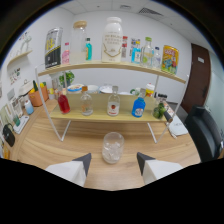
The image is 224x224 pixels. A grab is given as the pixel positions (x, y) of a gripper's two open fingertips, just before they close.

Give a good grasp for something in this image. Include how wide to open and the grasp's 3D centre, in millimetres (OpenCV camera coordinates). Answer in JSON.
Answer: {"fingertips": [[100, 143], [126, 146]], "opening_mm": 82, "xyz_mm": [4, 102, 258]}

